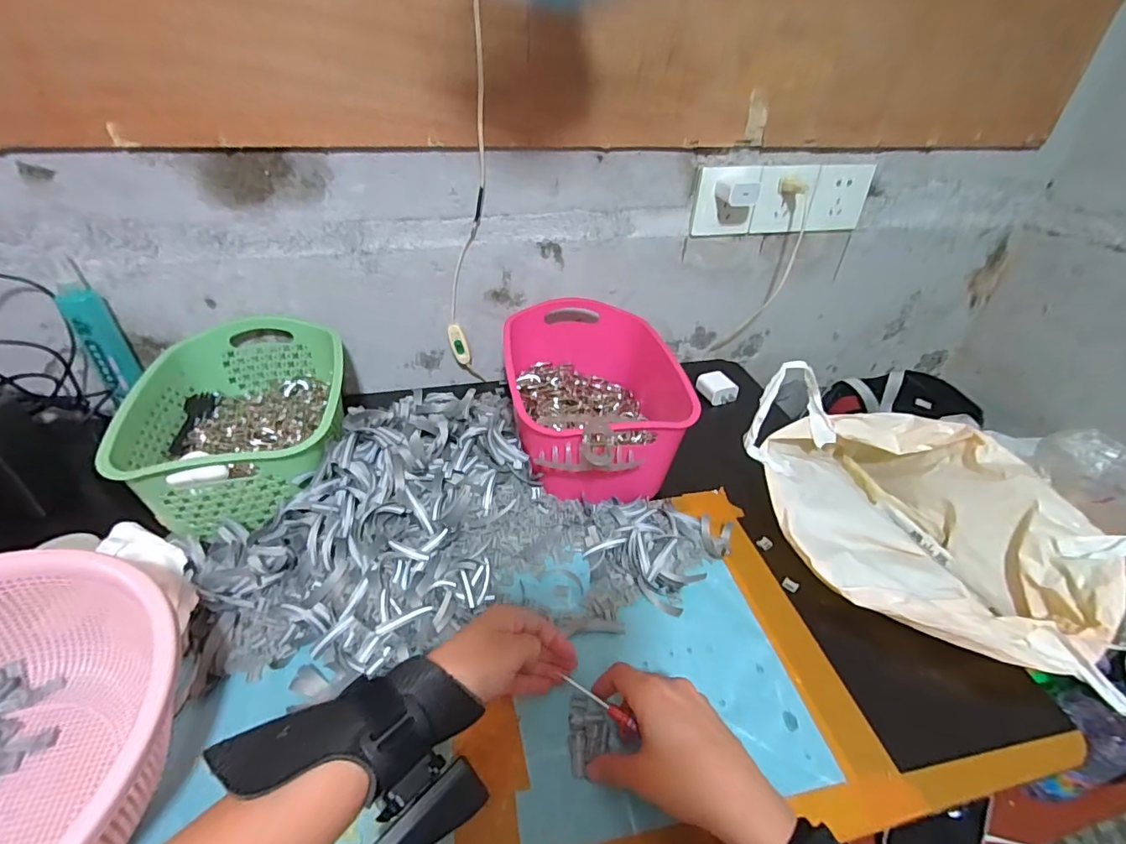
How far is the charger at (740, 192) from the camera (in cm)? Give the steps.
Endpoints: (714, 193), (759, 195)
Physical size ≈ 5.7 cm
Size in pixels = √((759 - 714)² + (195 - 193)²) = 45 px
Focal length ≈ 520 px
Depth = focal length · physical size / size in pixels = 520 · 5.7 / 45 = 65.9 cm
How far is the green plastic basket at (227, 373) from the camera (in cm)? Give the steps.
Endpoints: (107, 426), (339, 426)
Physical size ≈ 26.0 cm
Size in pixels = 339 - 107 = 232 px
Depth = focal length · physical size / size in pixels = 520 · 26.0 / 232 = 58.3 cm
